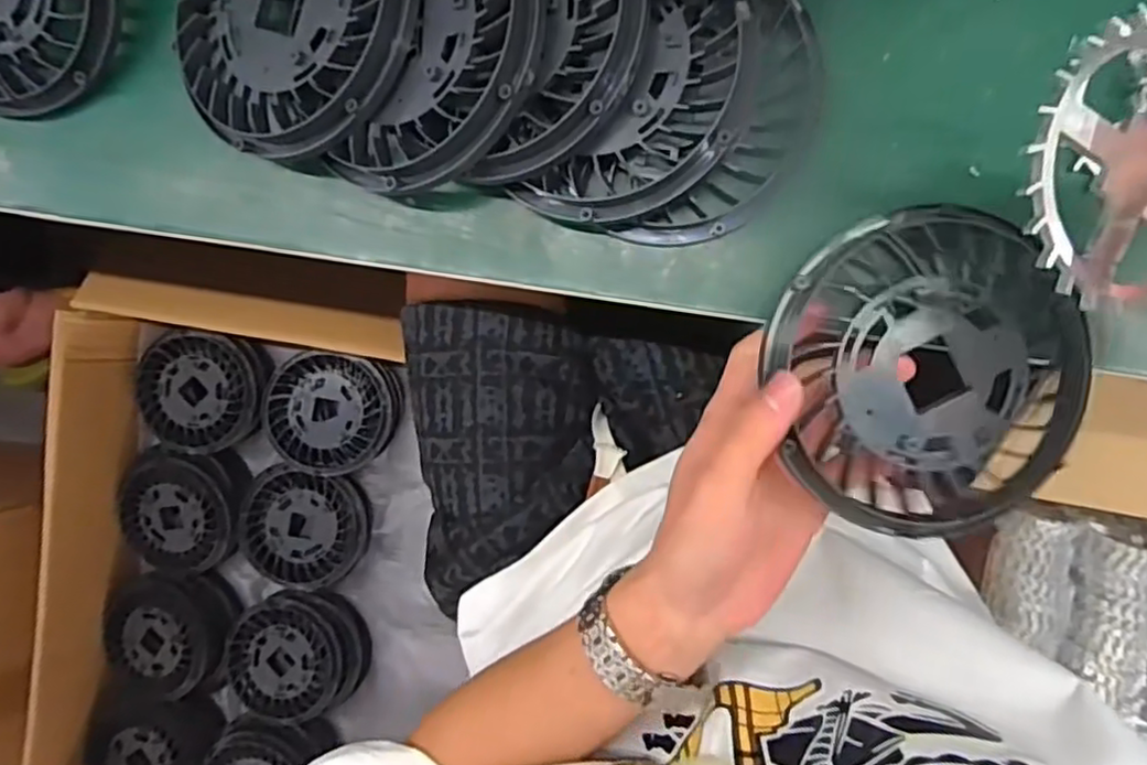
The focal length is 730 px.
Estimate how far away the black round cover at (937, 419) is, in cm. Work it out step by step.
Endpoints: (925, 205), (925, 537)
Real span: about 13.6 cm
Span in the image = 537 - 205 = 332 px
Distance = focal length * real span / span in the image = 730 * 13.6 / 332 = 29.9 cm
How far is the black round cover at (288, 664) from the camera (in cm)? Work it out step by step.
Endpoints: (224, 656), (371, 656)
Real span: about 16.5 cm
Span in the image = 371 - 224 = 147 px
Distance = focal length * real span / span in the image = 730 * 16.5 / 147 = 81.9 cm
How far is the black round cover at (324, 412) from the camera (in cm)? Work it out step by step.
Endpoints: (262, 411), (401, 411)
Real span: about 14.6 cm
Span in the image = 401 - 262 = 139 px
Distance = focal length * real span / span in the image = 730 * 14.6 / 139 = 76.7 cm
